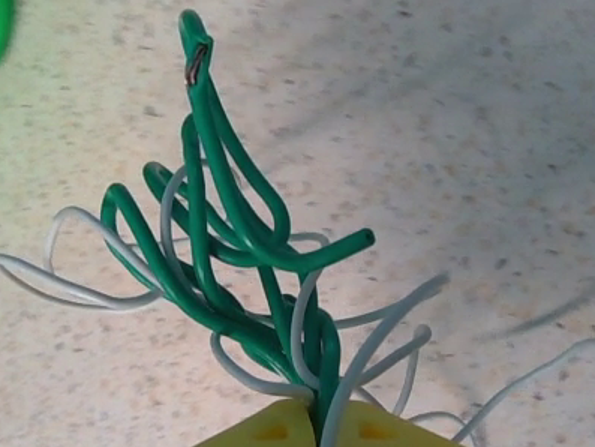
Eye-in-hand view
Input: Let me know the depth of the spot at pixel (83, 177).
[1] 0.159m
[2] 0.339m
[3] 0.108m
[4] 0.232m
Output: 4
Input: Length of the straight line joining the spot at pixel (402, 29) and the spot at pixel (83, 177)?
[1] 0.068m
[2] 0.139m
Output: 2
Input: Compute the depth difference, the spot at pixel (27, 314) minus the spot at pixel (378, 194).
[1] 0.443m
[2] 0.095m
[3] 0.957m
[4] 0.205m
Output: 2
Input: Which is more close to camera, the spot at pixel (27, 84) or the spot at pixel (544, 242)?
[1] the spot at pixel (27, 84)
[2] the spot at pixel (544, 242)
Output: 2
